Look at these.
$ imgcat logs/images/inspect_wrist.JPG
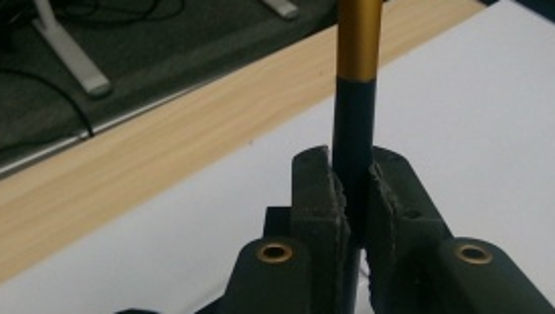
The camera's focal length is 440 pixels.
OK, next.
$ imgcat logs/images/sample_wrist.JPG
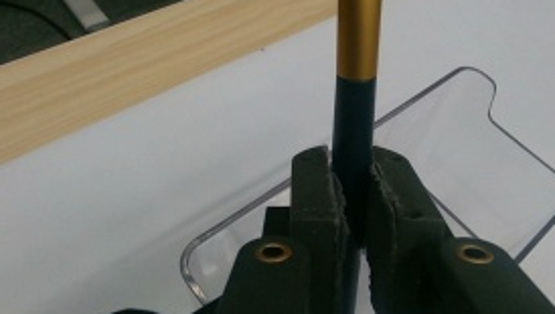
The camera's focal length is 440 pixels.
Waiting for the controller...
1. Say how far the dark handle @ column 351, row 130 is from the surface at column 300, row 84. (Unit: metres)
0.20
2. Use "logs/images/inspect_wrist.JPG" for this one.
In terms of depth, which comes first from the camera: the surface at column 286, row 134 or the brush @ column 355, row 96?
brush @ column 355, row 96
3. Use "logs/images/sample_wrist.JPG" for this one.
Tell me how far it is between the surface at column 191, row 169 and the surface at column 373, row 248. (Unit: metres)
0.17
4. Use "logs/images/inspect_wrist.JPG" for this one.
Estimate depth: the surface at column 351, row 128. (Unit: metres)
0.09
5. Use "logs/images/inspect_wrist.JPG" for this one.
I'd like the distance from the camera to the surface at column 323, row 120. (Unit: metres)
0.38
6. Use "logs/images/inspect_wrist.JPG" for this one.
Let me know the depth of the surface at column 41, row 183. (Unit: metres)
0.35
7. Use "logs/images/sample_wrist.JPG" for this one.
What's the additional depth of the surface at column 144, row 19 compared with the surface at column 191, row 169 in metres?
0.10
